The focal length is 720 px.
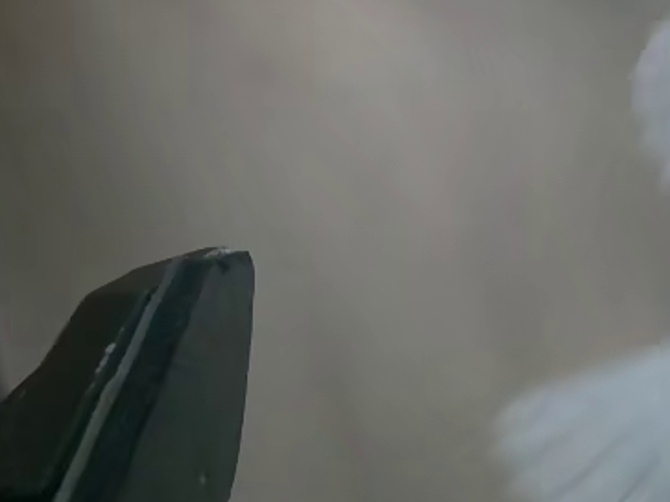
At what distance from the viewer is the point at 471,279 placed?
0.178 m

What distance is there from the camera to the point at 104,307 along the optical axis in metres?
0.080

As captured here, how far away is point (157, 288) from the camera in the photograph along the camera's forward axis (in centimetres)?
8.0

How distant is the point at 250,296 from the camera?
10.2 cm

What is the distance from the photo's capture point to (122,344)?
0.230 feet

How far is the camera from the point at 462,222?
0.608 feet

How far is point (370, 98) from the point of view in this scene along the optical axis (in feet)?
0.698

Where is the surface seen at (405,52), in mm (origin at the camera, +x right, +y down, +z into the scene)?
(21, -61, 218)

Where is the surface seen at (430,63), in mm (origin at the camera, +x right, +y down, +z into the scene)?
(29, -56, 214)

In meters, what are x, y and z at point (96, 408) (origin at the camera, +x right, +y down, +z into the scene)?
(-0.019, 0.013, 0.064)

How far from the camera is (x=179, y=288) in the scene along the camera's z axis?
0.262 ft

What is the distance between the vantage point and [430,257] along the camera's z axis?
182mm
